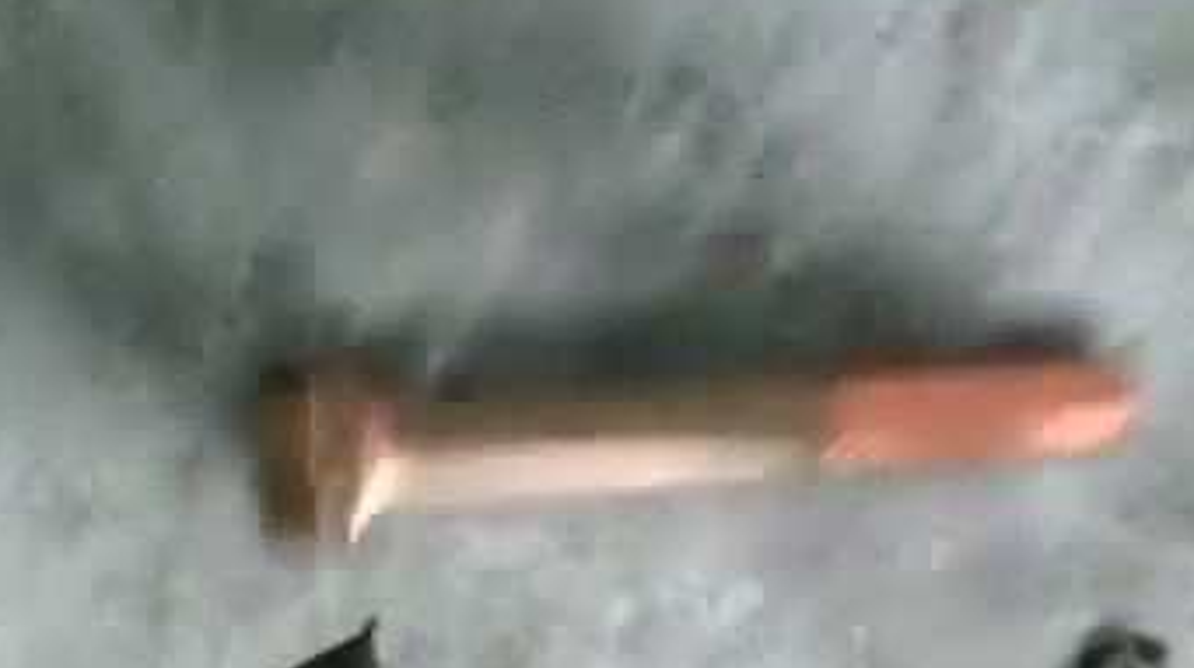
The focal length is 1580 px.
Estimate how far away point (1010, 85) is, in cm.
12.8
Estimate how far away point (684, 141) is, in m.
0.130
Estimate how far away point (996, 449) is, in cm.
13.7
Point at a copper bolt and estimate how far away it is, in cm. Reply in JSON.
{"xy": [351, 449], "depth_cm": 13.6}
